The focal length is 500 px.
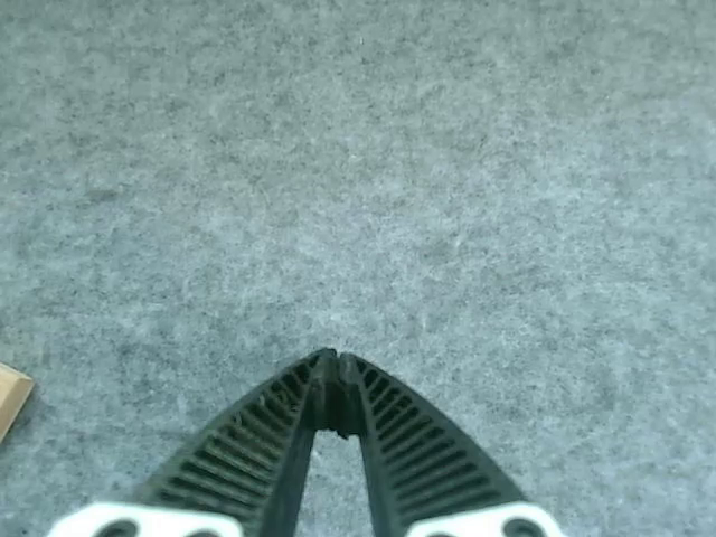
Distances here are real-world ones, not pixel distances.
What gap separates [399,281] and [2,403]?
136mm

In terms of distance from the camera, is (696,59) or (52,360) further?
(696,59)

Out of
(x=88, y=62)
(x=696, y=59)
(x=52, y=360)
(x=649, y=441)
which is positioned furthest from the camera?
(x=88, y=62)

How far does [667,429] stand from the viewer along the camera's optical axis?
154 mm

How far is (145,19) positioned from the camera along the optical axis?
0.229 meters

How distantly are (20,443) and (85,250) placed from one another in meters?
0.070

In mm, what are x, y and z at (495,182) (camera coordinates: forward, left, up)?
(187, -46, 32)

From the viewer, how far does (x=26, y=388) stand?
0.168 m

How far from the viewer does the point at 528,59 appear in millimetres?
205

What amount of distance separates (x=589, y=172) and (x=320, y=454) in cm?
13.7

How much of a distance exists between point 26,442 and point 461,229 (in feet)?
0.541

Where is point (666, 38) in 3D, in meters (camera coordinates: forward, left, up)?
(0.203, -0.119, 0.093)

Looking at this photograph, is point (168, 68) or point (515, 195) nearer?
point (515, 195)

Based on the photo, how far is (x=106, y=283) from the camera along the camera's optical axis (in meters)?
0.185

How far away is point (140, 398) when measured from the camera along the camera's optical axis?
0.170m

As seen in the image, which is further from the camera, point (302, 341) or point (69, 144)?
point (69, 144)

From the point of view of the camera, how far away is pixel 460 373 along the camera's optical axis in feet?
0.541

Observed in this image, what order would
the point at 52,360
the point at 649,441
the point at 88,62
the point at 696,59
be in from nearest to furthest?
1. the point at 649,441
2. the point at 52,360
3. the point at 696,59
4. the point at 88,62

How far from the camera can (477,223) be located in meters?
0.182

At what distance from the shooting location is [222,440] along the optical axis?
0.092m

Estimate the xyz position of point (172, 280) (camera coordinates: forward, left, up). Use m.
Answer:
(0.184, 0.072, -0.004)

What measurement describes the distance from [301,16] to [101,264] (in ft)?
0.440

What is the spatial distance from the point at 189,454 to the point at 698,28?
0.786 ft
